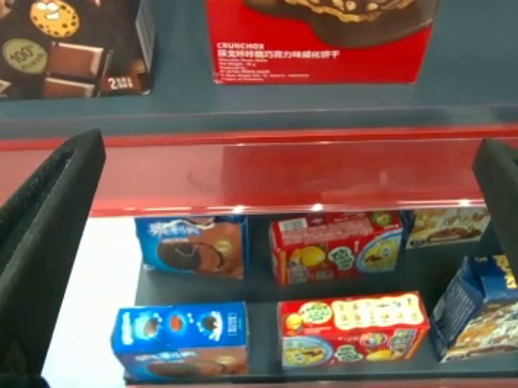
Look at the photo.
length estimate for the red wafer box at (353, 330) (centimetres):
14.4
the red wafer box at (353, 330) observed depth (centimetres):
46.3
